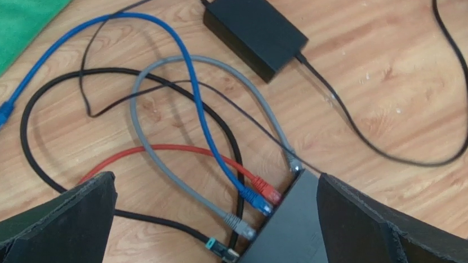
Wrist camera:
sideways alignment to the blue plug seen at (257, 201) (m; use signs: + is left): -0.04
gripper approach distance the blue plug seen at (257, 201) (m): 0.10
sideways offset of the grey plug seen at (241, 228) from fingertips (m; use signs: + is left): -0.02
